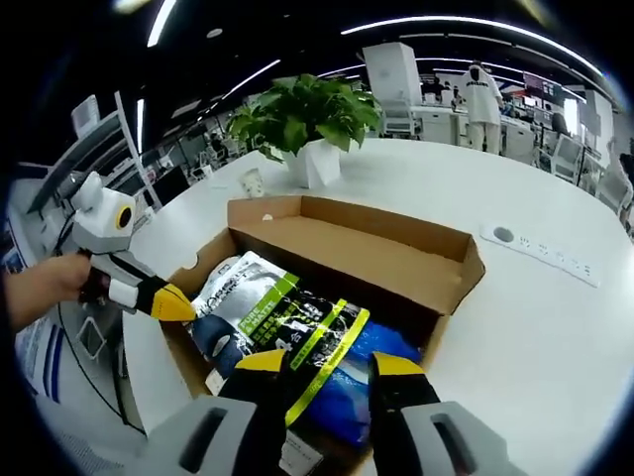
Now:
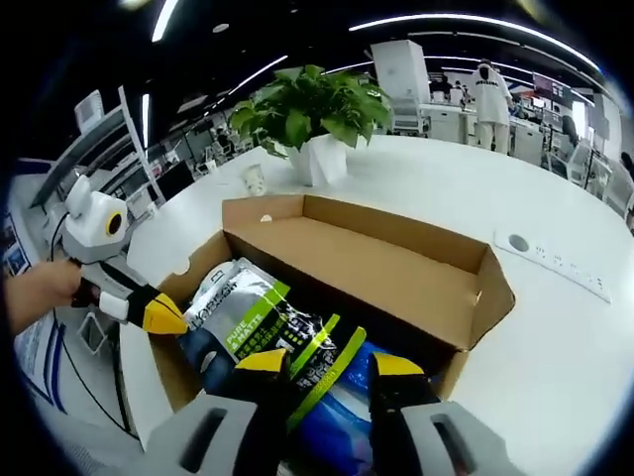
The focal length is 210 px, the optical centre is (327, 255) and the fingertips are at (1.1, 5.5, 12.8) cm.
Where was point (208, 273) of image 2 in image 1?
[215, 267]
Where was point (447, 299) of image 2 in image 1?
[432, 279]
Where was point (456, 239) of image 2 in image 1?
[442, 231]
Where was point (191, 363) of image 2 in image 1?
[202, 348]
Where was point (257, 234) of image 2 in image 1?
[261, 230]
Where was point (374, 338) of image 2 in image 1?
[377, 316]
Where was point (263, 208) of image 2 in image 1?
[264, 208]
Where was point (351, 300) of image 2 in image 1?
[355, 282]
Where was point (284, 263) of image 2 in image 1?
[294, 254]
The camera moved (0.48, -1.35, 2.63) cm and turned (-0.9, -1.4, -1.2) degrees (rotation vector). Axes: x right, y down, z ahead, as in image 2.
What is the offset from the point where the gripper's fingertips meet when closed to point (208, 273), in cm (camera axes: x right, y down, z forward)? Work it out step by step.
In image 1: (215, 267)
Lens distortion: too large to triangulate
Depth ≈ 25.1 cm
Right of the camera ≈ -16.1 cm
Down from the camera ≈ 2.4 cm
From the fingertips = (right, down, depth) - fingertips = (-16.1, 2.4, 25.1) - (1.1, 5.5, 12.8) = (-17.2, -3.1, 12.3) cm
If I closed now, would that point be between the fingertips? no
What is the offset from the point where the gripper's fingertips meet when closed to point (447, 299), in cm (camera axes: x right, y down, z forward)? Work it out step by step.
In image 1: (432, 279)
Lens distortion: too large to triangulate
Depth ≈ 13.9 cm
Right of the camera ≈ 9.2 cm
Down from the camera ≈ 3.4 cm
From the fingertips = (right, down, depth) - fingertips = (9.2, 3.4, 13.9) - (1.1, 5.5, 12.8) = (8.1, -2.1, 1.1) cm
If I closed now, would that point be between the fingertips? no
